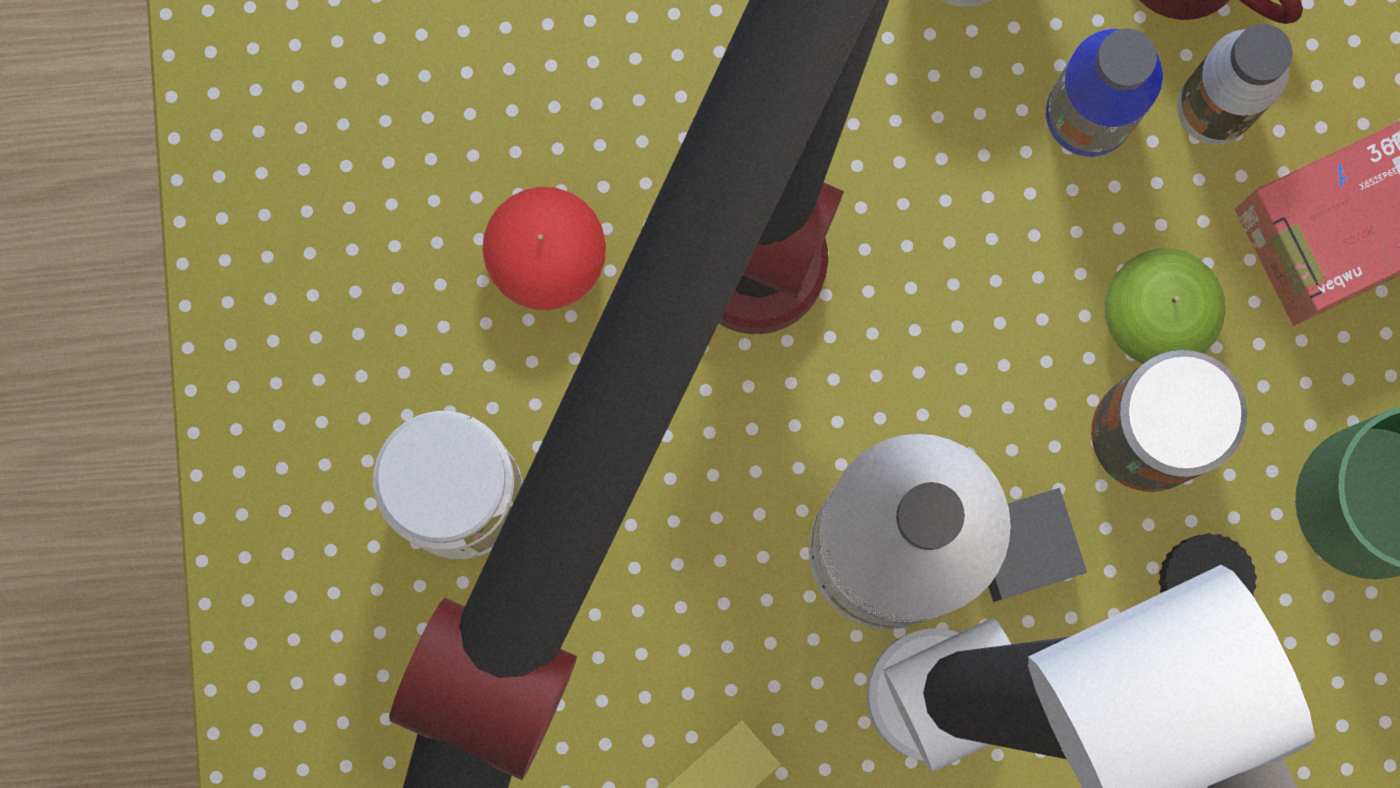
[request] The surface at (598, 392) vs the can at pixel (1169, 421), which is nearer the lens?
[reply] The surface at (598, 392).
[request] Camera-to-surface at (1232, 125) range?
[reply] That's 159 centimetres.
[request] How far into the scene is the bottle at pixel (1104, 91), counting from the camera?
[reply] Roughly 153 centimetres.
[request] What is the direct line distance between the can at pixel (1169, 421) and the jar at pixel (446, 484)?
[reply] About 38 centimetres, straight-line.
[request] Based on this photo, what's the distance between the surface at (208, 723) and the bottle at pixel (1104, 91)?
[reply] Looks like 60 centimetres.
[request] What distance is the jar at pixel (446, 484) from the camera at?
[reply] I'd say 149 centimetres.
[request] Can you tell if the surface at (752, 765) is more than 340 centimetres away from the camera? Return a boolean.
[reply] false
